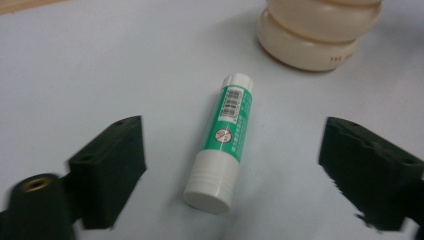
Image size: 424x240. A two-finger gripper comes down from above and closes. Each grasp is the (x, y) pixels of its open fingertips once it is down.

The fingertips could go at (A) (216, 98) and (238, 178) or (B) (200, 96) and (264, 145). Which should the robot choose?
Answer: B

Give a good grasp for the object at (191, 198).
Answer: [[191, 128], [258, 147]]

